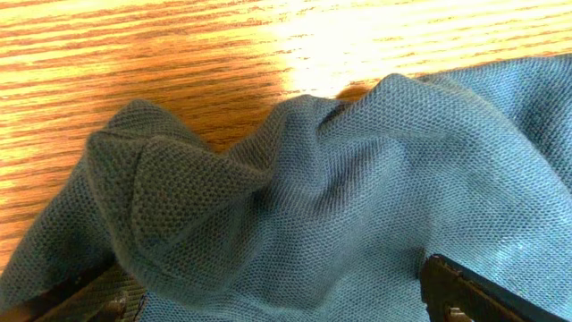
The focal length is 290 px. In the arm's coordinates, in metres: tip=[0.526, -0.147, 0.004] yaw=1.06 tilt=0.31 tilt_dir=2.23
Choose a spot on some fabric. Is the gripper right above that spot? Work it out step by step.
Fabric: at (277, 231)
Where the gripper would land: (284, 264)
Error right in the picture ≈ -0.003 m
Error up in the picture ≈ 0.016 m
Picture right, in the arm's axes = (cos(yaw), sin(yaw)) = (cos(1.06), sin(1.06)) = (0.489, 0.872)
Picture up, in the arm's axes = (-sin(yaw), cos(yaw)) = (-0.872, 0.489)
Move = error right · picture right + error up · picture up = -0.003 · (0.489, 0.872) + 0.016 · (-0.872, 0.489) = (-0.015, 0.005) m
New position = tip + move = (0.526, -0.147) + (-0.015, 0.005) = (0.511, -0.142) m
Length of the move = √((-0.015)² + 0.005²) = 0.016 m
Lined up (within 0.02 m)? 0.016 < 0.02, so yes
